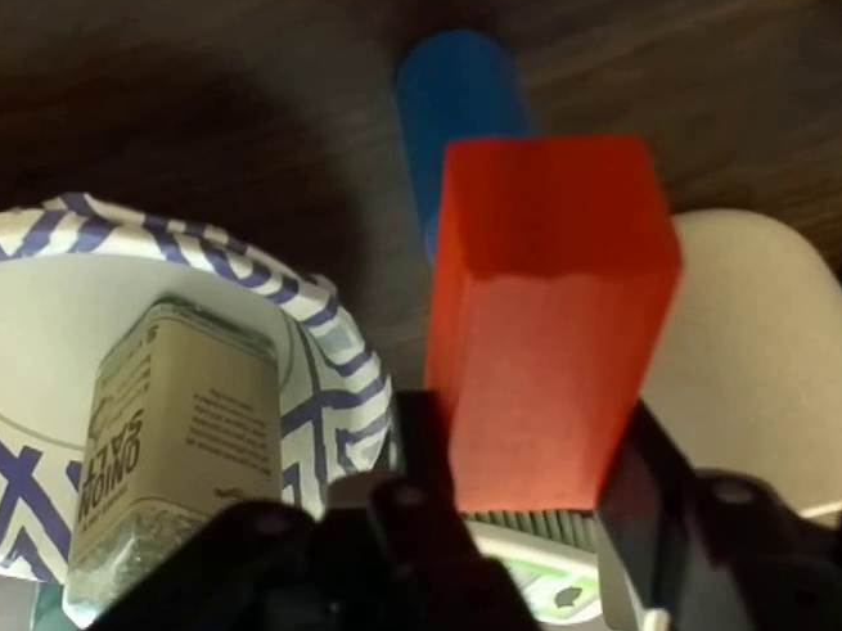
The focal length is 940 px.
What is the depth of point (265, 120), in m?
0.229
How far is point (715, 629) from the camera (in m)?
0.109
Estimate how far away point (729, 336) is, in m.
0.225
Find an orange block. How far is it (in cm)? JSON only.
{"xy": [559, 262], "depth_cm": 12.8}
